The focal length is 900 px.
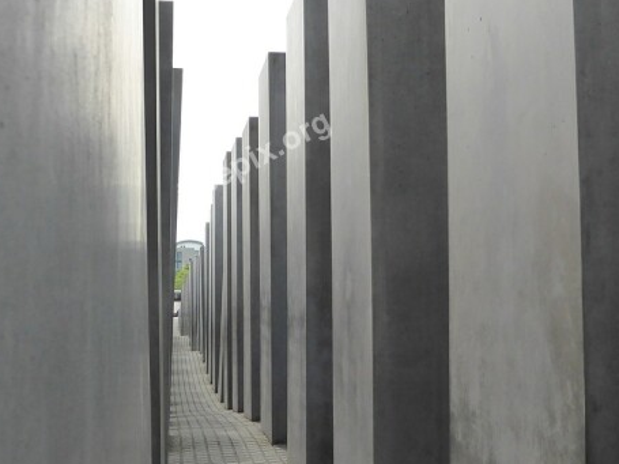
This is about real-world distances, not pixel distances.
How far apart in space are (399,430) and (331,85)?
2.93 m

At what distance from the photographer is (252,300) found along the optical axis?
47.8 ft

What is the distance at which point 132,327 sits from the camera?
1996 mm

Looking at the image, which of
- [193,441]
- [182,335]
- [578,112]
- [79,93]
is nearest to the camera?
[79,93]

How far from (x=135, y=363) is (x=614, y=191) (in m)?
1.82

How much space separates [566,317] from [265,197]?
9661 mm

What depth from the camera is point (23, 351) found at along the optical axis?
790mm

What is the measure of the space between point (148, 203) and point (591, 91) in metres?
1.99

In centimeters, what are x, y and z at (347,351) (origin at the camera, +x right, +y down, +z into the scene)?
(27, 87, 657)

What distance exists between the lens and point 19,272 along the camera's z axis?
779 millimetres

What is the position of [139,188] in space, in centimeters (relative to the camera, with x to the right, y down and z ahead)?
(-44, -11, 231)

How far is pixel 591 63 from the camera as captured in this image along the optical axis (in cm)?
312

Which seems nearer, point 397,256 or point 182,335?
point 397,256

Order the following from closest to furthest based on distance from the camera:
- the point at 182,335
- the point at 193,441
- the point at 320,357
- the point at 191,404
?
the point at 320,357 → the point at 193,441 → the point at 191,404 → the point at 182,335

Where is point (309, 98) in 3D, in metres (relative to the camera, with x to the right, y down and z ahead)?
(0.00, -1.37, 9.24)

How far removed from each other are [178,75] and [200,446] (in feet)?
17.0

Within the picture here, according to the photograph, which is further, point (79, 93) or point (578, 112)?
point (578, 112)

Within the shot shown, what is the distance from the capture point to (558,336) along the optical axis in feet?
10.7

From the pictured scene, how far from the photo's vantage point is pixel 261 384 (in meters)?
13.5

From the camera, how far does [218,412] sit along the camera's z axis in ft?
55.4

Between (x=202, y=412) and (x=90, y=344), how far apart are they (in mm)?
16328

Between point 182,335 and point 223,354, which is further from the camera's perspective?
point 182,335

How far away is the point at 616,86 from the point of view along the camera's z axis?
3.14 meters
